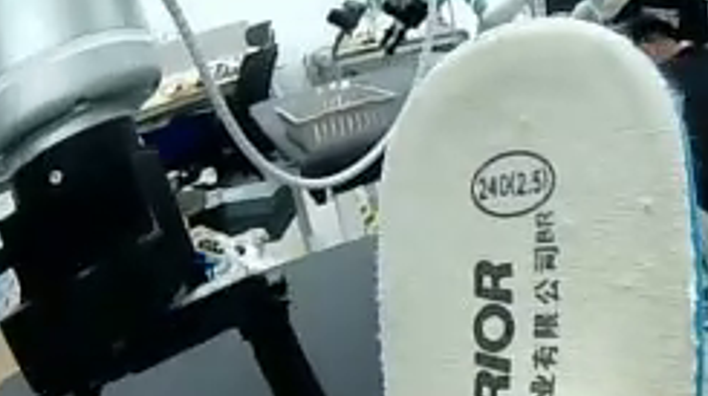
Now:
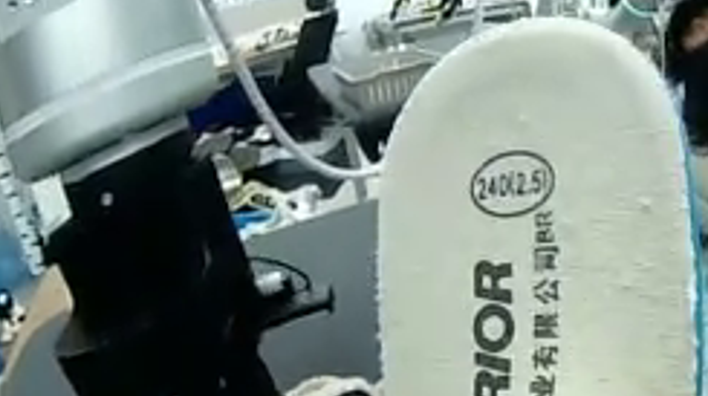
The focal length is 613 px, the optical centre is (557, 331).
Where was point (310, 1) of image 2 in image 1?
[250, 36]
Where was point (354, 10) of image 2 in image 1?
[293, 45]
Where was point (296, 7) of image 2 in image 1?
[235, 42]
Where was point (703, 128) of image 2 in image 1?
hidden
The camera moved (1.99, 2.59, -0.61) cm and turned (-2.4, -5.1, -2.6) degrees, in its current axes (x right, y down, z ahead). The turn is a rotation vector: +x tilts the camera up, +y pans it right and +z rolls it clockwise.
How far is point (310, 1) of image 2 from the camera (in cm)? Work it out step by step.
Same point in image 1: (250, 36)
Lens distortion: too large to triangulate
Depth by eye ≈ 333.3 cm
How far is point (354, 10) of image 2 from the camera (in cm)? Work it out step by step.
Same point in image 1: (293, 45)
Lens distortion: too large to triangulate
Depth by eye ≈ 407.8 cm
